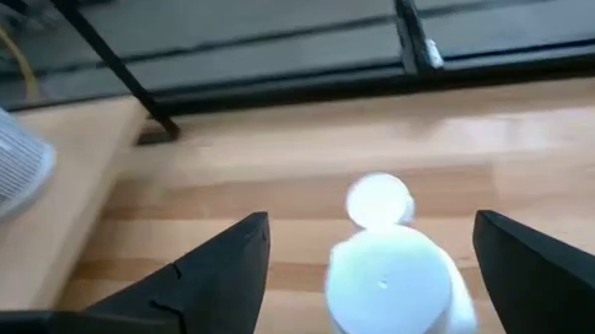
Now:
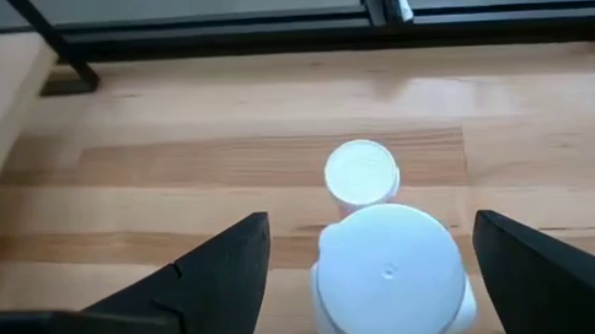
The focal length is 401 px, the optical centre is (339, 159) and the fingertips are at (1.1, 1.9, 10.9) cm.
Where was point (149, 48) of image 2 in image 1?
[220, 103]
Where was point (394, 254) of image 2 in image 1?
[388, 267]
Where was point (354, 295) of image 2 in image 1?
[354, 301]
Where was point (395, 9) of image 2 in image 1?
[424, 57]
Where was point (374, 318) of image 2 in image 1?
[369, 319]
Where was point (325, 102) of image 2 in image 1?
[364, 143]
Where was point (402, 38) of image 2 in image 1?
[439, 82]
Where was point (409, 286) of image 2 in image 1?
[400, 293]
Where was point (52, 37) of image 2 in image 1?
[144, 98]
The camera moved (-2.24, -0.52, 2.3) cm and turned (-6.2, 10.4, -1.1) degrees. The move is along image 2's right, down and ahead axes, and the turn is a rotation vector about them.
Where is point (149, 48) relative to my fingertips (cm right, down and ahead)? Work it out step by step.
Match in image 1: (220, 103)
Lens distortion: small
With the camera's turn undone = (220, 103) rotated by (6.2, -10.4, 1.1) degrees = (133, 48)
Parallax in x = 133 - 149 = -16 px
Pixels from centre = 133 - 339 = -206 px
Depth = (focal length × move right - pixels from centre × move ahead) / parallax = (401 × (-2.24) - (-206) × 2.3) / (-16) = (-898.24 - (-473.8)) / (-16) = -424.44 / (-16) = 26.5 cm
Right of the camera ≈ -12.7 cm
Down from the camera ≈ -7.4 cm
From the fingertips = (right, down, depth) - fingertips = (-12.7, -7.4, 26.5) - (1.1, 1.9, 10.9) = (-13.8, -9.3, 15.6) cm
Between the fingers? no
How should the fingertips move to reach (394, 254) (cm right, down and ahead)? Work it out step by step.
Match in image 1: (388, 267)
Lens distortion: small
With the camera's turn undone = (388, 267) rotated by (6.2, -10.4, 1.1) degrees = (313, 221)
Parallax in x = 313 - 394 = -81 px
Pixels from centre = 313 - 339 = -26 px
Depth = (focal length × move right - pixels from centre × move ahead) / parallax = (401 × (-2.24) - (-26) × 2.3) / (-81) = (-898.24 - (-59.8)) / (-81) = -838.44 / (-81) = 10.4 cm
Right of the camera = (x - centre x) × depth / focal length = (394 - 339) × 10.4 / 401 = 1.4 cm
Down from the camera = (y - centre y) × depth / focal length = (254 - 159) × 10.4 / 401 = 2.5 cm
From the fingertips = (right, down, depth) - fingertips = (1.4, 2.5, 10.4) - (1.1, 1.9, 10.9) = (0.3, 0.6, -0.5) cm
Between the fingers? yes
